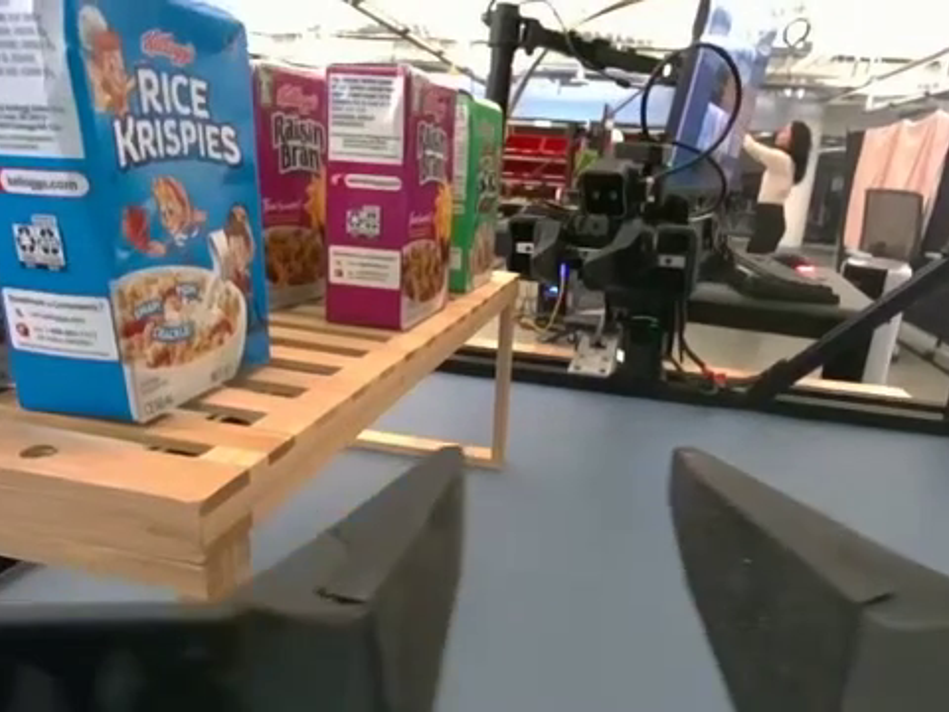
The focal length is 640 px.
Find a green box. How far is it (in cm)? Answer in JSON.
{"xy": [477, 117], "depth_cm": 39.7}
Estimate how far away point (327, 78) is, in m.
0.286
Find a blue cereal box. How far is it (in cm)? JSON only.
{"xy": [103, 82], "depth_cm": 16.2}
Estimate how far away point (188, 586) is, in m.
0.159
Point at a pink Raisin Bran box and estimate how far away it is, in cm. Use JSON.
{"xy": [390, 109], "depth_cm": 28.3}
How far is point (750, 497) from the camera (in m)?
0.084
